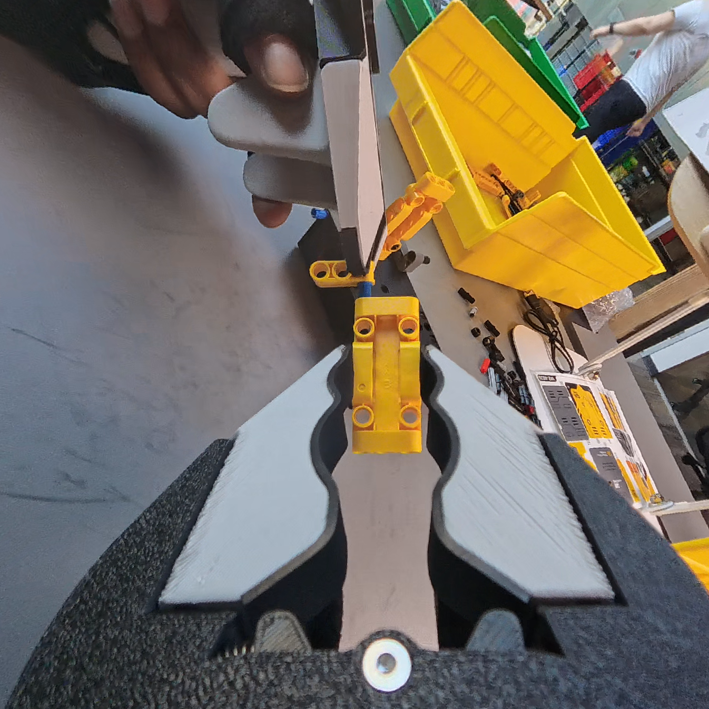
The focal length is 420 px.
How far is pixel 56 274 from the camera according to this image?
16.5 cm

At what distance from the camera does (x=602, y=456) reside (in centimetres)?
34.3

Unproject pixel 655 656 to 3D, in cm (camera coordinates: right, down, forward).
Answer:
(4.0, 4.0, 4.9)

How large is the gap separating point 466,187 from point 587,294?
24.7cm

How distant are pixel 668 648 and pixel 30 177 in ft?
0.766

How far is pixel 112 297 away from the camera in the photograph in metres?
0.173

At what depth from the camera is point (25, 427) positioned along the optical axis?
0.135m

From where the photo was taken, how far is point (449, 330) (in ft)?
1.028

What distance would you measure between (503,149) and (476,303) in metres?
0.264

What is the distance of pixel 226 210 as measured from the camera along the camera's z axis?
235mm

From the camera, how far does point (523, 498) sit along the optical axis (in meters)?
0.075

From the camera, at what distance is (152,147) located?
0.226 metres

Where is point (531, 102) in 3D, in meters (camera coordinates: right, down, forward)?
(0.199, -0.275, 0.479)

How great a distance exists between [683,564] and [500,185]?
54.7cm

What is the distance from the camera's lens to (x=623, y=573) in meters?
0.060

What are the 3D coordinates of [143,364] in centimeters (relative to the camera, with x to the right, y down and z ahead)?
(-7.7, 0.5, 16.6)

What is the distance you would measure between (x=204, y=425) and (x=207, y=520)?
0.097m
